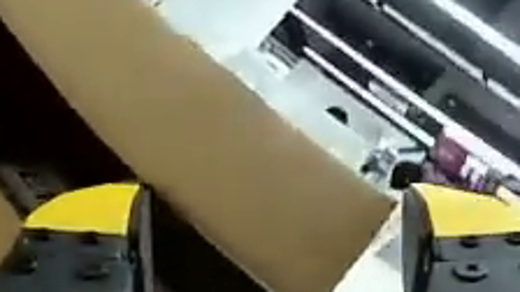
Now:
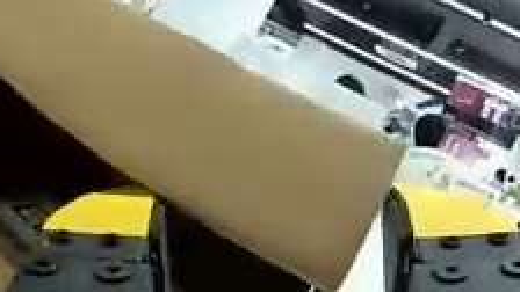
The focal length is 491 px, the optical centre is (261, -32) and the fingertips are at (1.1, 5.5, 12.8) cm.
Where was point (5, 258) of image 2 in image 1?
[8, 221]
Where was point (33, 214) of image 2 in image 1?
[37, 183]
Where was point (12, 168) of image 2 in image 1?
[23, 134]
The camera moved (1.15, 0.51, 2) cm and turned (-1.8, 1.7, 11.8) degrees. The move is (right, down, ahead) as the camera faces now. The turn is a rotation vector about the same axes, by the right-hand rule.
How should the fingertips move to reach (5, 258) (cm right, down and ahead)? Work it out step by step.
In image 1: (8, 221)
Lens distortion: too large to triangulate
Estimated depth ≈ 13.5 cm
Right of the camera ≈ -9.2 cm
Down from the camera ≈ 10.4 cm
Offset = (right, down, depth) - fingertips = (-9.2, 10.4, 13.5) - (1.1, 5.5, 12.8) = (-10.3, 4.9, 0.7) cm
If I closed now, would that point be between the fingertips? no
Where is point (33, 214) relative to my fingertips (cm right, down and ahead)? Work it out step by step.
In image 1: (37, 183)
Lens distortion: too large to triangulate
Estimated depth ≈ 17.6 cm
Right of the camera ≈ -9.9 cm
Down from the camera ≈ 10.7 cm
Offset = (right, down, depth) - fingertips = (-9.9, 10.7, 17.6) - (1.1, 5.5, 12.8) = (-11.0, 5.2, 4.8) cm
If I closed now, would that point be between the fingertips? no
